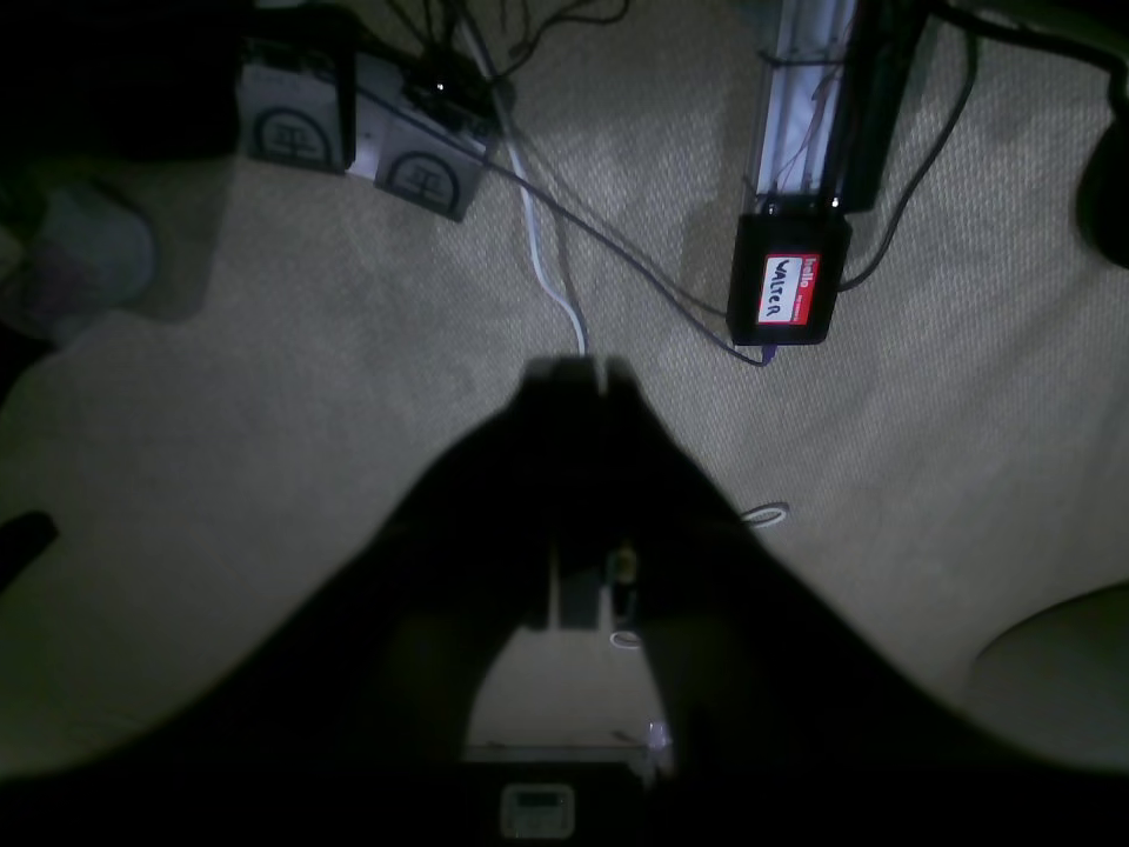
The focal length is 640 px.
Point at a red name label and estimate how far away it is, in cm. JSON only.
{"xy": [788, 286], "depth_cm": 60.4}
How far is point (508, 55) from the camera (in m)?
0.57
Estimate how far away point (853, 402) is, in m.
0.79
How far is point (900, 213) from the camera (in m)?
0.64
